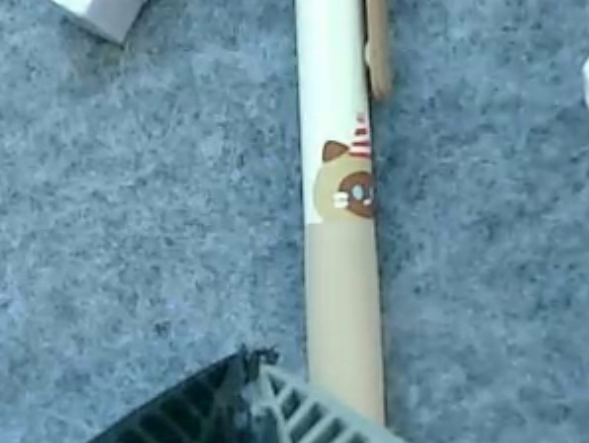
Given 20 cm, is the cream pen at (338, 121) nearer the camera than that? Yes
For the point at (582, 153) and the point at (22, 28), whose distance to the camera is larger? The point at (22, 28) is more distant.
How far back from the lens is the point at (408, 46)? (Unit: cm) About 14.2 cm from the camera.
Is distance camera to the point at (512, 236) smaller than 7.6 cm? No
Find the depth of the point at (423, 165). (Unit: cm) The camera is 13.9 cm from the point at (423, 165).
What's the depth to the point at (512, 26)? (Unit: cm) The camera is 14.0 cm from the point at (512, 26).
